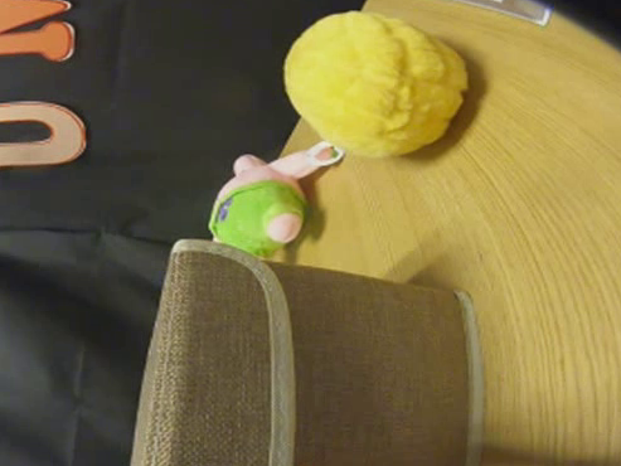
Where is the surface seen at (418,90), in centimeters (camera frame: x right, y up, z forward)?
(7.5, 10.8, 24.8)

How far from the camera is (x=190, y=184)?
3.046 feet

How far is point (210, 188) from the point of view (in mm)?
949

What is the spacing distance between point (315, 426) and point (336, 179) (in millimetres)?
325

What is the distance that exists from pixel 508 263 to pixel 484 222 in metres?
0.033

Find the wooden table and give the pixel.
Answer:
(549, 234)

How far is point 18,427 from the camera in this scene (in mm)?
643

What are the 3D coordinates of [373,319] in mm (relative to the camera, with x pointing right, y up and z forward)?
(31, -45, 194)

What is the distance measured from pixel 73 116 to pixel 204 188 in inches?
13.98

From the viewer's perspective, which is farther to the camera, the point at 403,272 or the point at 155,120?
the point at 155,120

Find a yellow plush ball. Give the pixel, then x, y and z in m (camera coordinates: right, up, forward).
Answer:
(373, 82), at (0.045, 0.108, 0.241)

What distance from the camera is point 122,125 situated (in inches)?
29.79

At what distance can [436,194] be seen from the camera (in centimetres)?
26.5

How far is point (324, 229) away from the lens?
0.455 meters

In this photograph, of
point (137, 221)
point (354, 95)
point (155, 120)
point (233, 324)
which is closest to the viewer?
point (233, 324)

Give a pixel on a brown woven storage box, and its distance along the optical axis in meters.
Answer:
(387, 384), 0.177 meters

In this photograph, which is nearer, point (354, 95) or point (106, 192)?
point (354, 95)

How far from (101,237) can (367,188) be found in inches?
35.14

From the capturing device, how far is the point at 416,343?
0.644ft

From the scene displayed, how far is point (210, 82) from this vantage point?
2.315 ft
